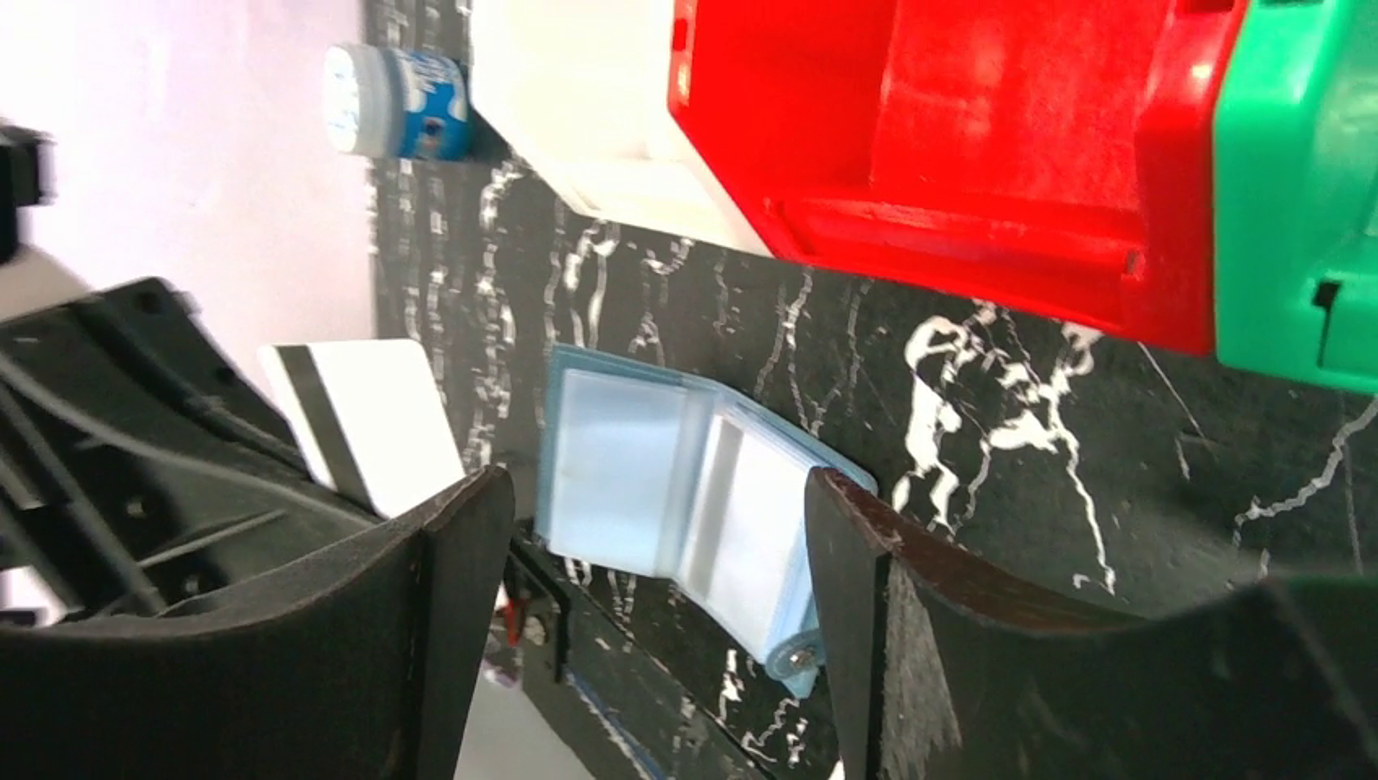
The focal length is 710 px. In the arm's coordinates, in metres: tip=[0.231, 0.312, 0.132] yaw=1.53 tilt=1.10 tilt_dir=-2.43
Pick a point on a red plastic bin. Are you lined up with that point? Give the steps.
Red plastic bin: at (954, 147)
Going straight down, the gripper lands at: (955, 416)
Error right in the picture ≈ -0.002 m
Error up in the picture ≈ 0.080 m
Picture right, in the arm's axes = (cos(yaw), sin(yaw)) = (cos(1.53), sin(1.53)) = (0.041, 0.999)
Picture up, in the arm's axes = (-sin(yaw), cos(yaw)) = (-0.999, 0.041)
Move = error right × picture right + error up × picture up = -0.002 × (0.041, 0.999) + 0.080 × (-0.999, 0.041) = (-0.080, 0.001) m
Goal = tip + move = (0.231, 0.312) + (-0.080, 0.001) = (0.151, 0.313) m
Distance to move = √((-0.080)² + 0.001²) = 0.080 m
Lined up (within 0.02 m)? 0.080 ≥ 0.02, so no
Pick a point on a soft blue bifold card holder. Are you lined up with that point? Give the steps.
Soft blue bifold card holder: at (676, 467)
Going straight down, the gripper lands at: (955, 416)
Error right in the picture ≈ -0.117 m
Error up in the picture ≈ -0.038 m
Picture right, in the arm's axes = (cos(yaw), sin(yaw)) = (cos(1.53), sin(1.53)) = (0.041, 0.999)
Picture up, in the arm's axes = (-sin(yaw), cos(yaw)) = (-0.999, 0.041)
Move = error right × picture right + error up × picture up = -0.117 × (0.041, 0.999) + (-0.038) × (-0.999, 0.041) = (0.033, -0.118) m
Goal = tip + move = (0.231, 0.312) + (0.033, -0.118) = (0.264, 0.194) m
Distance to move = √(0.033² + (-0.118)²) = 0.123 m
Lined up (within 0.02 m)? 0.123 ≥ 0.02, so no
